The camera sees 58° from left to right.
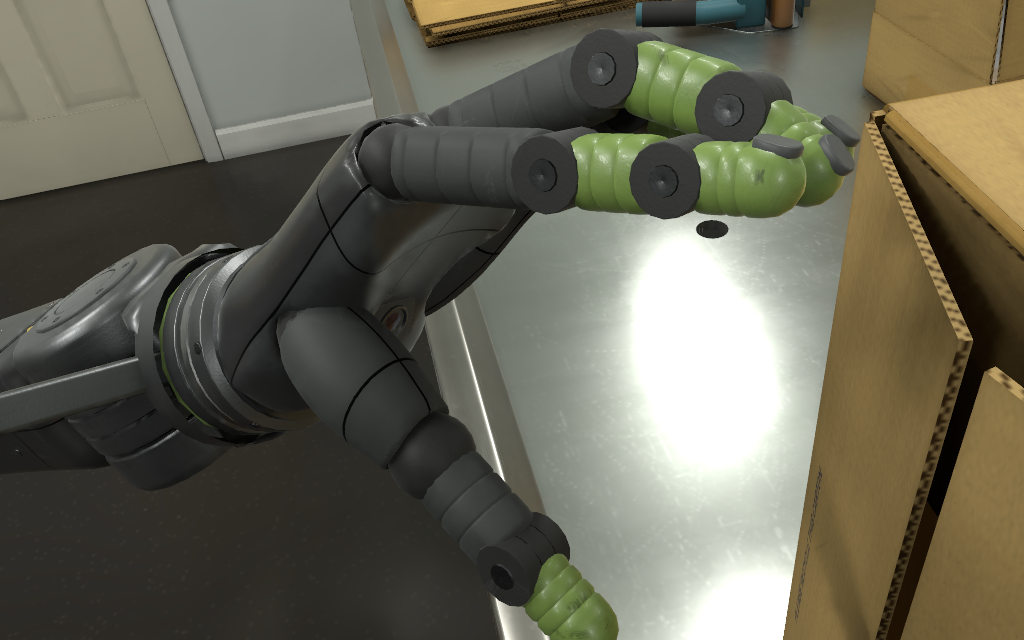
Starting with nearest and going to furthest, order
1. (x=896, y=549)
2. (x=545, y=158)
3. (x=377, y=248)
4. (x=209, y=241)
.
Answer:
(x=545, y=158) → (x=377, y=248) → (x=896, y=549) → (x=209, y=241)

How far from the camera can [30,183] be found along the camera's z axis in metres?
2.844

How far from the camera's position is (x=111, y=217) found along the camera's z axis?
2.723 meters

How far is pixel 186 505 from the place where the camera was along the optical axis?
1841 mm

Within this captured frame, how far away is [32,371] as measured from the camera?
310 millimetres

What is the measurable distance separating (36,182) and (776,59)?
8.107 feet

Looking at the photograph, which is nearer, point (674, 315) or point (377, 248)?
point (377, 248)

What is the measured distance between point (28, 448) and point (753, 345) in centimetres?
56.9

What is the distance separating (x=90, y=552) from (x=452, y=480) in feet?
5.891

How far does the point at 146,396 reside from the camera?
0.313m

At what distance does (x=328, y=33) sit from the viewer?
9.040 ft

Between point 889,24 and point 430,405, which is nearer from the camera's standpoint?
point 430,405

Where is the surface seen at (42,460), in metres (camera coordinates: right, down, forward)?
(-0.195, 0.058, 0.381)

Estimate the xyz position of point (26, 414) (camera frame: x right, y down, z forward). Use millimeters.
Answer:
(-141, 27, 266)

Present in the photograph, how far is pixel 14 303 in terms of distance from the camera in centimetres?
244.0

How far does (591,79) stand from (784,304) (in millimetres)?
664

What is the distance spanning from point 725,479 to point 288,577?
121.1 centimetres

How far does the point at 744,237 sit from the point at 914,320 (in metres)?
0.677

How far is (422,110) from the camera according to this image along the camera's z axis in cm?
116.9

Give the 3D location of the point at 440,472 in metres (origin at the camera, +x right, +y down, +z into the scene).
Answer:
(-0.018, 0.037, 0.225)

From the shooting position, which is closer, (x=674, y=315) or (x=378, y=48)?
(x=674, y=315)

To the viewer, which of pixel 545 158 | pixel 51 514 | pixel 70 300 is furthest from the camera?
pixel 51 514

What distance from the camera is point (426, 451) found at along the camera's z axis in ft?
0.736
